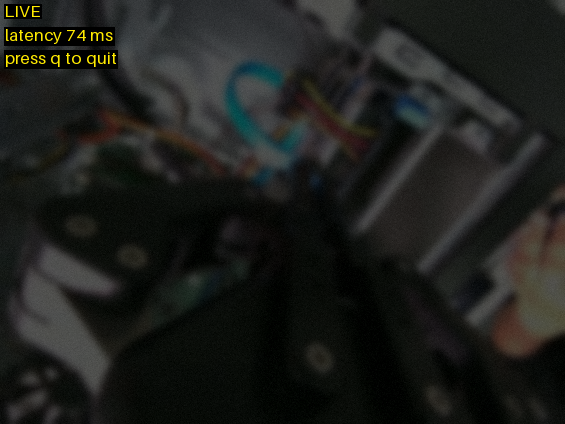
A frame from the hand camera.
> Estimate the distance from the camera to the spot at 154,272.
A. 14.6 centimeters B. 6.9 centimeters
B. 6.9 centimeters
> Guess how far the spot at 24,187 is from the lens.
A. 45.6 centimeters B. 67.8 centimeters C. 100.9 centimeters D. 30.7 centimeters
D. 30.7 centimeters
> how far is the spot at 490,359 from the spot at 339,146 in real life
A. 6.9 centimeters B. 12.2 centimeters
B. 12.2 centimeters
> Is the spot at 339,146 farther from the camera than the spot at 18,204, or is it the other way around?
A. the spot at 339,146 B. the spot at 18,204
B. the spot at 18,204
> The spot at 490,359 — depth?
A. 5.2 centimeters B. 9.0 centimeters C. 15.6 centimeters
B. 9.0 centimeters
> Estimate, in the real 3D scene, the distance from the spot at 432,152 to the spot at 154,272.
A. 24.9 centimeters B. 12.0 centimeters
A. 24.9 centimeters
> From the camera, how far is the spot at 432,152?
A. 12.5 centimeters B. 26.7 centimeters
B. 26.7 centimeters
